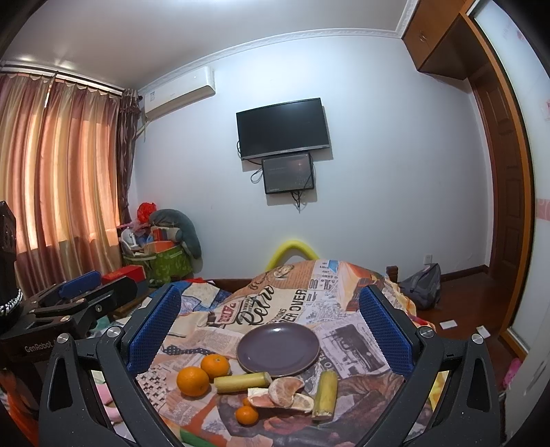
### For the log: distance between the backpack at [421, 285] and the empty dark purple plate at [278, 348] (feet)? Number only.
4.5

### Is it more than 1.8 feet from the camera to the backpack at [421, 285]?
yep

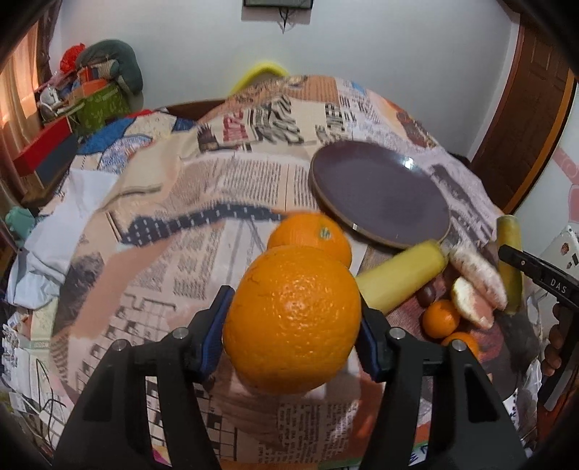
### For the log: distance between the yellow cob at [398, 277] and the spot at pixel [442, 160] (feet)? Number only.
1.3

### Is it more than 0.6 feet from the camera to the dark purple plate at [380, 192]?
yep

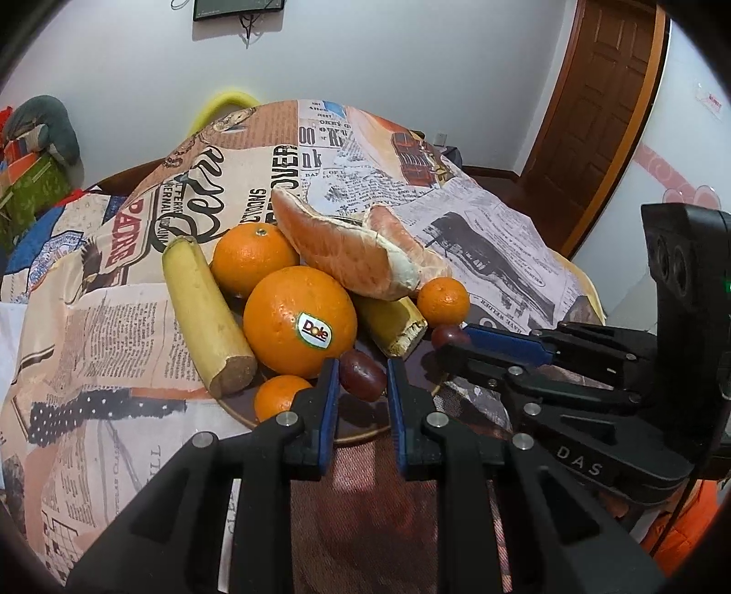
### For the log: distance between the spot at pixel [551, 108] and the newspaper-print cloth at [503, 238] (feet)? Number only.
6.9

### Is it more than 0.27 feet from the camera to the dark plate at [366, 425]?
yep

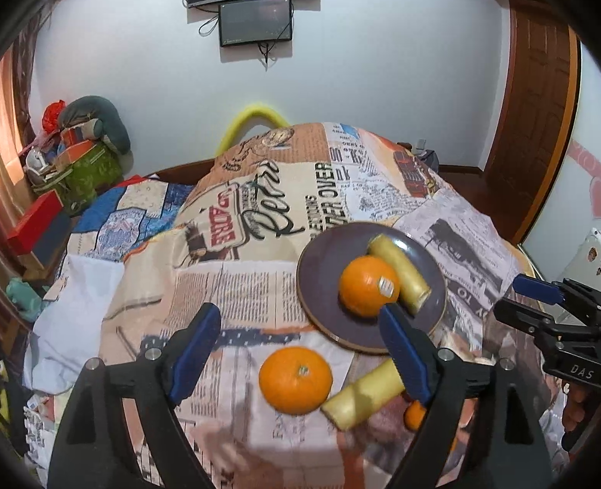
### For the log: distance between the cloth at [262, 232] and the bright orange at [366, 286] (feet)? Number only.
0.6

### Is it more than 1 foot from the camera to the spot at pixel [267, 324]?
nope

